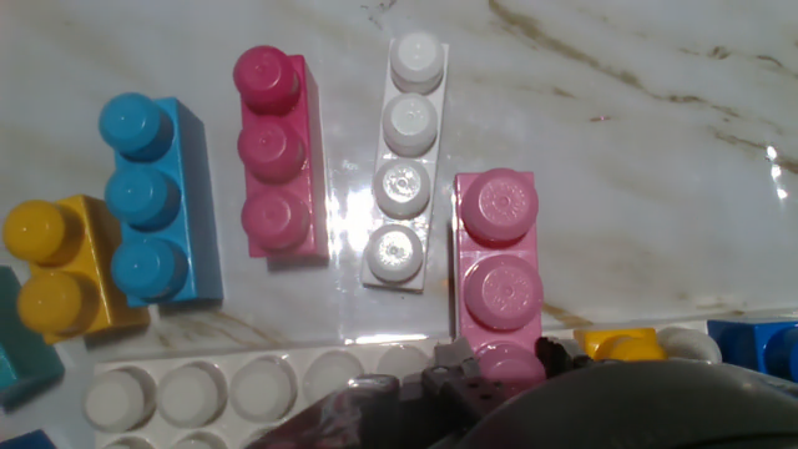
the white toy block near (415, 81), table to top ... 0.039 metres
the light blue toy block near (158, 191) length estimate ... 0.090 metres
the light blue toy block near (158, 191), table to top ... 0.058 metres
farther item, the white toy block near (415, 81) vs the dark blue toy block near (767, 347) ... the white toy block
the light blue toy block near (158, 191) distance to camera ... 0.242 metres
